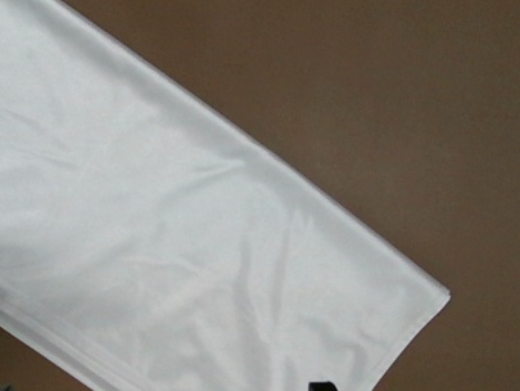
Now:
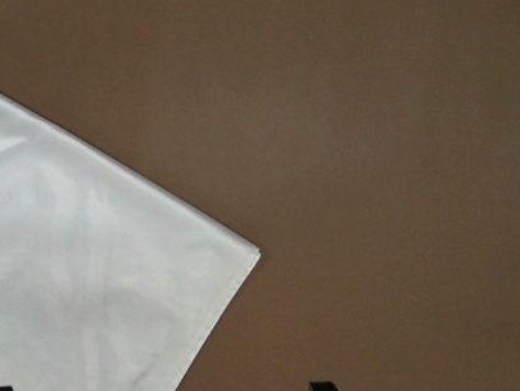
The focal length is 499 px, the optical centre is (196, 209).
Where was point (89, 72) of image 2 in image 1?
[308, 106]
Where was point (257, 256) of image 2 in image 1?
[447, 298]
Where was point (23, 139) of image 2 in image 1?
[241, 163]
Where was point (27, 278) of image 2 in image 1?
[226, 296]
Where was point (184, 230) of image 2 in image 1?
[379, 266]
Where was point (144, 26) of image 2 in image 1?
[363, 69]
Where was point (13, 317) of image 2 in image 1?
[208, 332]
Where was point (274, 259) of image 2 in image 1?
[458, 302]
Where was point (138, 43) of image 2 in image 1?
[356, 84]
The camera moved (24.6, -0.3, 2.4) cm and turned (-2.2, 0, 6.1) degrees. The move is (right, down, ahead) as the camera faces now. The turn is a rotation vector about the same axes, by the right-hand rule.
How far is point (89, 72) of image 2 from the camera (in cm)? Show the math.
Match in image 1: (308, 106)
Lens distortion: small
With the camera's turn undone = (308, 106) rotated by (2.2, 0, -6.1) degrees = (296, 74)
Disparity in x = 296 - 89 = 207 px
Pixels from centre = 296 - 196 = 100 px
Depth = (focal length * move right - pixels from centre * move ahead) / disparity = (499 * 24.6 - 100 * 2.4) / 207 = (12275.4 - 240) / 207 = 12035.4 / 207 = 58.1 cm
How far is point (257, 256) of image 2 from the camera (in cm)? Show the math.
Match in image 1: (447, 298)
Lens distortion: small
With the camera's turn undone = (447, 298) rotated by (2.2, 0, -6.1) degrees = (453, 251)
Disparity in x = 453 - 257 = 196 px
Pixels from centre = 453 - 196 = 257 px
Depth = (focal length * move right - pixels from centre * move ahead) / disparity = (499 * 24.6 - 257 * 2.4) / 196 = (12275.4 - 616.8) / 196 = 11658.6 / 196 = 59.5 cm
